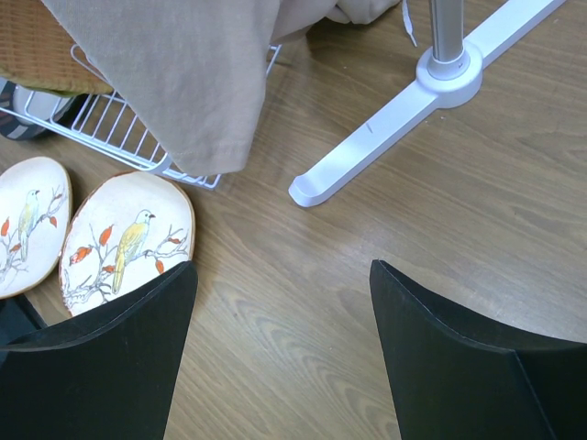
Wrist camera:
By my estimate, the spot at (363, 326) is 322 mm from the camera.
The spot at (219, 290) lies at roughly 383 mm from the camera.
Relative to the camera, the spot at (49, 346) sits at a depth of 66 mm.
The spot at (450, 339) sits 72 mm from the camera.
From the lens, the spot at (105, 277) is about 430 mm away.
